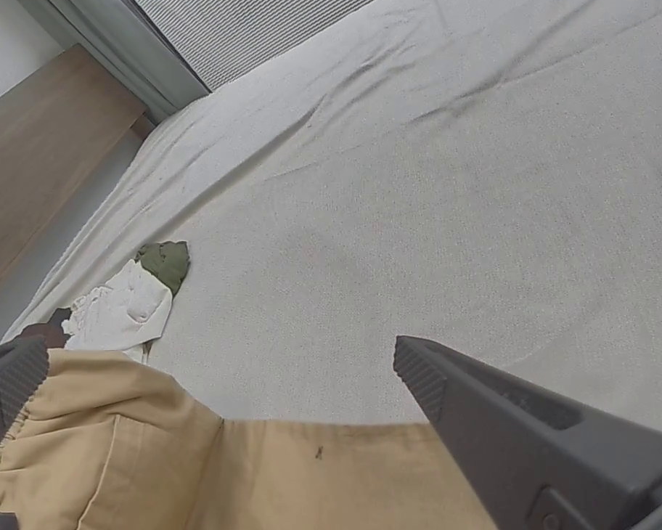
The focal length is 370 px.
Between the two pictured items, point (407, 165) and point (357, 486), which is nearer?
point (357, 486)

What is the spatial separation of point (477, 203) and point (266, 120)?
1.736ft

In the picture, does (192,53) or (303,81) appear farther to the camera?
(192,53)

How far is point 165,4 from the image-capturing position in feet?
3.342

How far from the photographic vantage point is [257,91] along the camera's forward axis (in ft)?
2.933

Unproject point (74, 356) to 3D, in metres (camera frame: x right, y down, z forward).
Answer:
(-0.148, 0.064, 0.197)

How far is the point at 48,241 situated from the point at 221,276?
790 mm

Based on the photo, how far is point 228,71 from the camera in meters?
1.207

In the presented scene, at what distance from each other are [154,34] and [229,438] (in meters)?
1.322

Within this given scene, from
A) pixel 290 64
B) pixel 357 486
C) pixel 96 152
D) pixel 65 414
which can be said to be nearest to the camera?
pixel 65 414

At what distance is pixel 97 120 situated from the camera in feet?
3.512

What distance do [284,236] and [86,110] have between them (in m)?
1.068

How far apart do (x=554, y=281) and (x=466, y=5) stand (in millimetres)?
554

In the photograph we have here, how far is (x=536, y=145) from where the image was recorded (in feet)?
1.119

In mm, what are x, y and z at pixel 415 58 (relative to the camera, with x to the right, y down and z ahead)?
(152, -318, 558)

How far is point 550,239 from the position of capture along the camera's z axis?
0.288m

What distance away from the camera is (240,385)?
0.367m

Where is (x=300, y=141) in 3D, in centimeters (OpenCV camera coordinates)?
(-4.4, -19.8, 59.4)

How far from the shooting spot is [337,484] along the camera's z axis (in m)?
0.263

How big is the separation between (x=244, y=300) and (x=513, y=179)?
306 mm

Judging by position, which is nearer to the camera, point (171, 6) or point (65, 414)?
point (65, 414)

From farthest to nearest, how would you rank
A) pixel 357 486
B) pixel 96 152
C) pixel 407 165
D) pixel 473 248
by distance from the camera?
pixel 96 152 → pixel 407 165 → pixel 473 248 → pixel 357 486

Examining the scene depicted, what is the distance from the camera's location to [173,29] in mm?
1091
